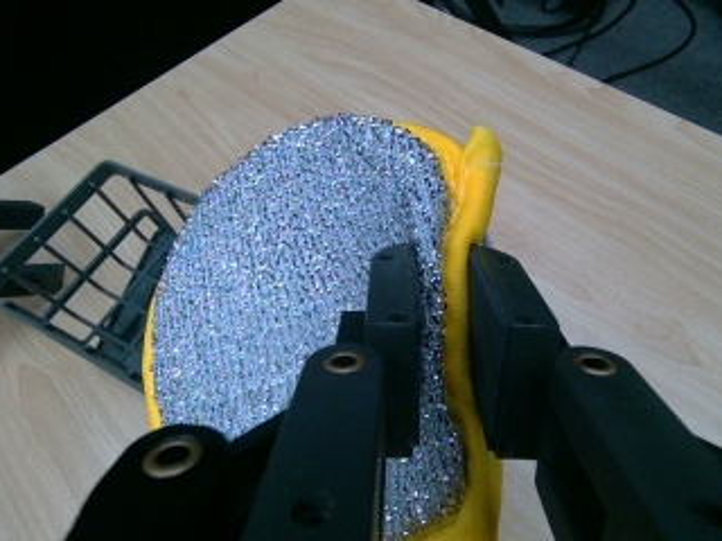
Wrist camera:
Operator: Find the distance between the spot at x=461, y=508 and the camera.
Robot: around 9.0 centimetres
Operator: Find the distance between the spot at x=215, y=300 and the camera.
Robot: around 14.4 centimetres
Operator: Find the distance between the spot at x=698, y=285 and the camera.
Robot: around 28.5 centimetres
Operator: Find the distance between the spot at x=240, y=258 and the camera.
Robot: around 14.7 centimetres
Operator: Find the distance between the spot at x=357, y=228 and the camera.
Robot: around 12.9 centimetres
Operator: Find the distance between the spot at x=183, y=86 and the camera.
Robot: around 47.6 centimetres
